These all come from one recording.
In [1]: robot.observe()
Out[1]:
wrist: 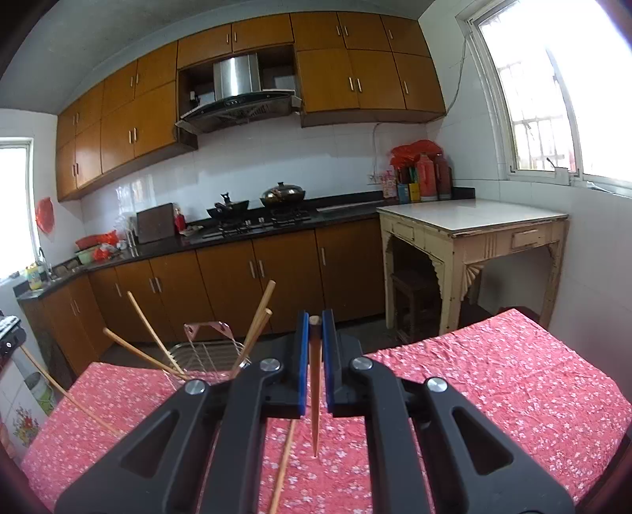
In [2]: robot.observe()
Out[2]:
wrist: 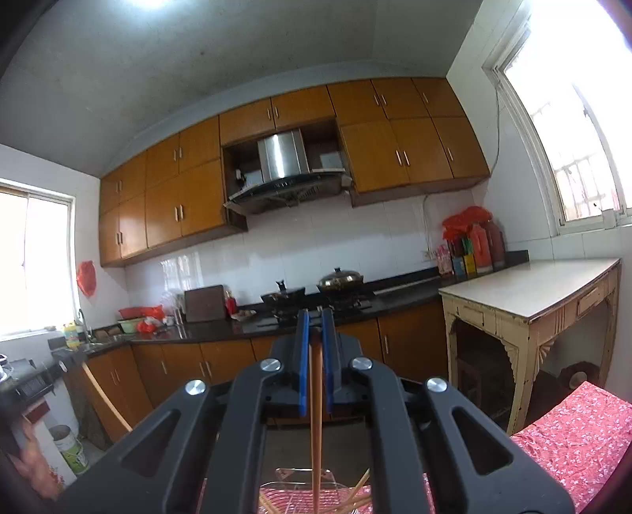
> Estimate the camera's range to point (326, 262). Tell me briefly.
Estimated at 1899 mm.
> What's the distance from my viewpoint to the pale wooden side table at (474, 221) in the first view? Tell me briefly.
Close to 701 mm.
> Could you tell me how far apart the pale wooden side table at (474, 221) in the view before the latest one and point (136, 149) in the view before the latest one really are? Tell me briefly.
Roughly 2097 mm.
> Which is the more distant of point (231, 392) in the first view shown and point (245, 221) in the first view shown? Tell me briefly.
Point (245, 221) in the first view shown, by depth.
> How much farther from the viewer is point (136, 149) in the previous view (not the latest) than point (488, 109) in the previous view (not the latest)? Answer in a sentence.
Point (136, 149) in the previous view (not the latest) is farther by 302 mm.
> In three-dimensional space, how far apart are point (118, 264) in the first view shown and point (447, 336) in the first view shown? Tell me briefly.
Roughly 1938 mm in a straight line.
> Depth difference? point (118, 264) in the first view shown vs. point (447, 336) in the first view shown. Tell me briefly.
Close to 865 mm.
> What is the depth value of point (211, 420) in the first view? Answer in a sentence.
Point (211, 420) in the first view sits about 61 mm away.
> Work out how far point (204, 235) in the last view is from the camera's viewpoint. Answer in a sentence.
It's 1747 mm away.
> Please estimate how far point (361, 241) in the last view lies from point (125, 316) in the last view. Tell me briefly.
Looks like 2269 mm.
